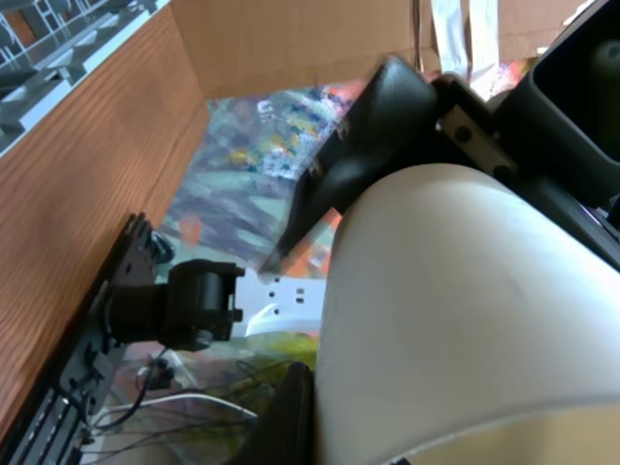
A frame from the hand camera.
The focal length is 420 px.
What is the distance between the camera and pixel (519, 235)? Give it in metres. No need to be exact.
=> Its depth is about 0.08 metres.
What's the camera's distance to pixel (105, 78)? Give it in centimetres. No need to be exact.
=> Close to 54 centimetres.
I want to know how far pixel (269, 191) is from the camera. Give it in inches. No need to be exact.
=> Somewhere near 38 inches.
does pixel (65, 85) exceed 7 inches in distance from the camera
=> yes
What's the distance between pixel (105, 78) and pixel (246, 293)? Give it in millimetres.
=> My estimate is 345 millimetres.
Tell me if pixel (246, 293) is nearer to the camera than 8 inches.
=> no
